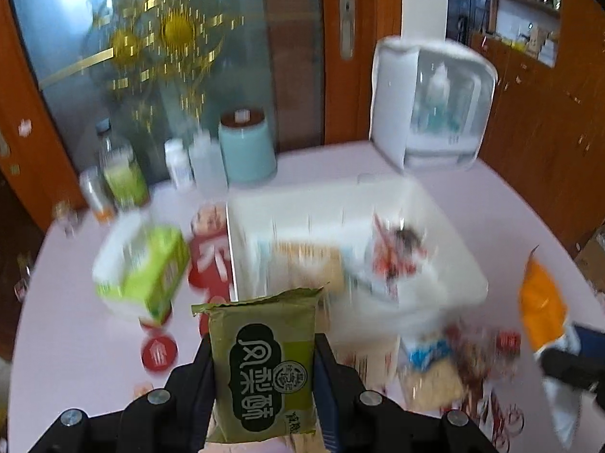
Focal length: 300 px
### If you trim the photo inward from its left edge, which gets cut off first, the teal canister or the white sterilizer?
The teal canister.

### Trimming a strip off just one side edge, which side, left or right, would you crop to cut out the white sterilizer but keep the teal canister?
Right.

